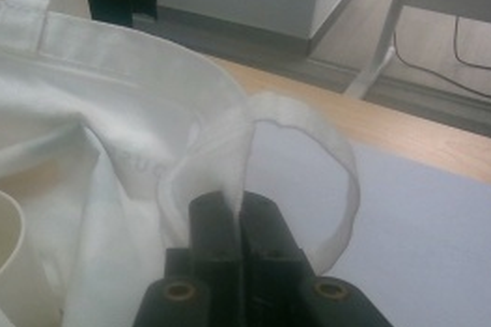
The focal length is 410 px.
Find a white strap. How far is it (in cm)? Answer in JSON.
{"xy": [19, 27], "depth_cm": 21.0}
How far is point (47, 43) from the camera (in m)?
0.210
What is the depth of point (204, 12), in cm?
178.6
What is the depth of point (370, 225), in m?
0.305
